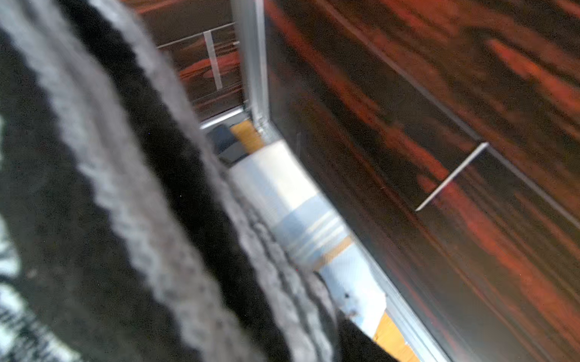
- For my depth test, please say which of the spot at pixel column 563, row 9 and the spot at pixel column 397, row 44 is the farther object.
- the spot at pixel column 397, row 44
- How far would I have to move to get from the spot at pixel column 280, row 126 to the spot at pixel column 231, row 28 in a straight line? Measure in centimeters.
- 17.5 cm
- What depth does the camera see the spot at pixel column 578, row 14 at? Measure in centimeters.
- 11.3 cm
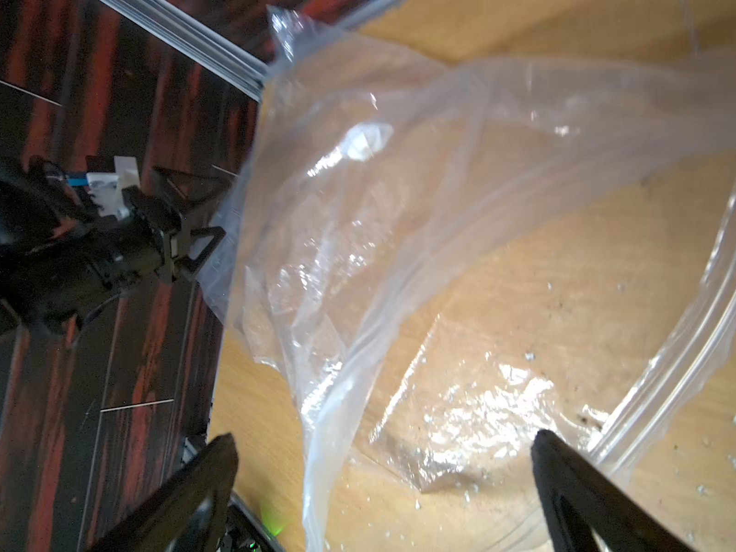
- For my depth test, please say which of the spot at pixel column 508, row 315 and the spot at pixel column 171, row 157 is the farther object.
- the spot at pixel column 171, row 157
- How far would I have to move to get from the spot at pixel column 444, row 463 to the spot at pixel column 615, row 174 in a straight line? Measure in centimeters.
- 27.3 cm
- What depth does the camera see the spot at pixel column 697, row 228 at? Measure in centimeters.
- 20.1 cm
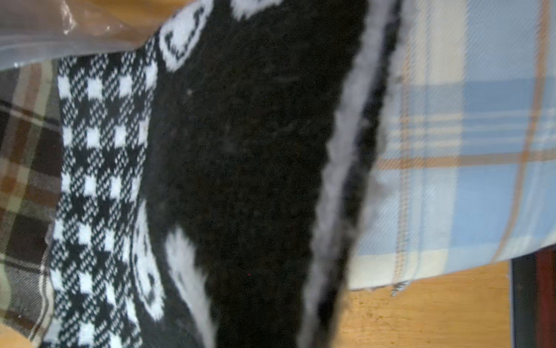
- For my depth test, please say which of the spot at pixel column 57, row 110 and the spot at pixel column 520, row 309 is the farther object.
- the spot at pixel column 520, row 309
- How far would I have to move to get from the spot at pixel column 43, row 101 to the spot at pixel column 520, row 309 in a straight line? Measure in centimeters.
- 61.8 cm
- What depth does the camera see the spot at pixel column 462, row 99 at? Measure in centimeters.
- 21.0 cm
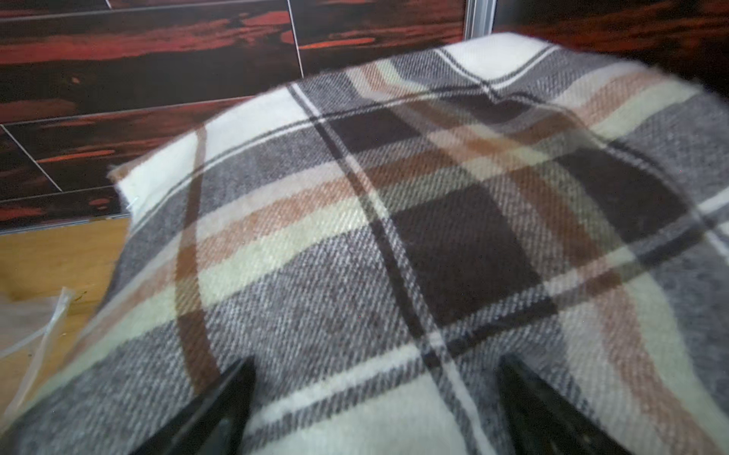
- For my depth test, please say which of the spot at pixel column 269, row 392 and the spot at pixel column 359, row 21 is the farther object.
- the spot at pixel column 359, row 21
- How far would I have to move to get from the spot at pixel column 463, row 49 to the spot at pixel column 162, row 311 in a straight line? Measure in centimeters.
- 25.1 cm
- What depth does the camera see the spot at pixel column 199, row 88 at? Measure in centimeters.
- 40.2 cm
